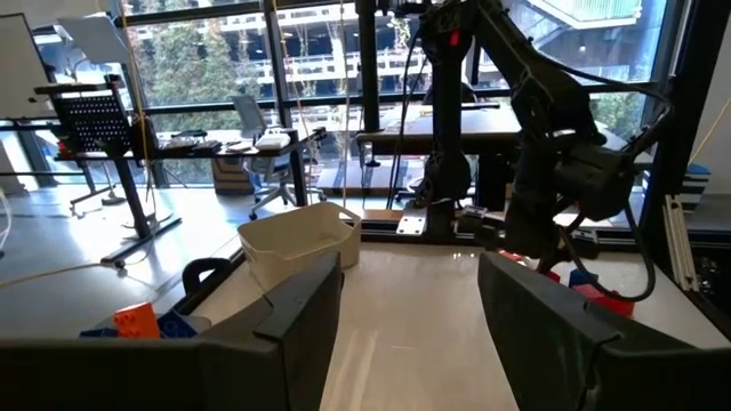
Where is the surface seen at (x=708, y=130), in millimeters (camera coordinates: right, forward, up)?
(2554, 2749, 592)

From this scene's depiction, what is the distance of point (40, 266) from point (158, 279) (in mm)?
1035

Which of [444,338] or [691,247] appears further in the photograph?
[691,247]

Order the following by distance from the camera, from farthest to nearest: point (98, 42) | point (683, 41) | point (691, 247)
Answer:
point (98, 42), point (691, 247), point (683, 41)

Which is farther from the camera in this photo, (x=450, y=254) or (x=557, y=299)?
(x=450, y=254)

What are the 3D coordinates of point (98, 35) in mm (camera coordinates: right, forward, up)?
(-2097, 2838, 1348)

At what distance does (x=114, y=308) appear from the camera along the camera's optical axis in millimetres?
2072

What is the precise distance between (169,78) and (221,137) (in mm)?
1580

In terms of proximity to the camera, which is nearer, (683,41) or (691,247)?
(683,41)

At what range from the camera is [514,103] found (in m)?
0.461

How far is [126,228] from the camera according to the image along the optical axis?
3.140 m

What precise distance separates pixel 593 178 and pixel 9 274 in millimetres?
3505

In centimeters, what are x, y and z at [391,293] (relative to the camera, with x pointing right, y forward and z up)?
(3.5, 57.5, -13.1)

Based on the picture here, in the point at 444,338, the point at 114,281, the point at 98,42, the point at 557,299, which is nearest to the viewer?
the point at 557,299

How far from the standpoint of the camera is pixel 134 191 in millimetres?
2690

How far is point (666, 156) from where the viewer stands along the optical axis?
1.875 feet

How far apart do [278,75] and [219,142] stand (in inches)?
52.03

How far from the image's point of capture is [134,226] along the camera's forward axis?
122.44 inches

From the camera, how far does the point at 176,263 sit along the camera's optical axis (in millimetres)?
2531

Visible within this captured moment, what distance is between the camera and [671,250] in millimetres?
570

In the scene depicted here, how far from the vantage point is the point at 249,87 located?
3.403 meters

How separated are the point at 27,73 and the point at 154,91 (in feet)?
2.966

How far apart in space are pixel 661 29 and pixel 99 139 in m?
4.039
